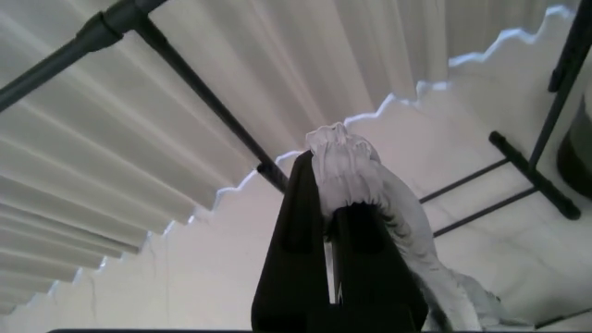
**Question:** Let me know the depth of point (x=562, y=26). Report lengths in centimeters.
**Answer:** 133.2cm

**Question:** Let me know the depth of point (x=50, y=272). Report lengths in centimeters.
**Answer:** 172.1cm

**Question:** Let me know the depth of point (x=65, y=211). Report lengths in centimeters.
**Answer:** 140.1cm

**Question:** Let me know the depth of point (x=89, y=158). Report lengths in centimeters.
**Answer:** 122.6cm

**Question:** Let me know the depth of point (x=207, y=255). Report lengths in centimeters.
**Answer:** 153.4cm

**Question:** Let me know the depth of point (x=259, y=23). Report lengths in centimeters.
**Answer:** 103.3cm

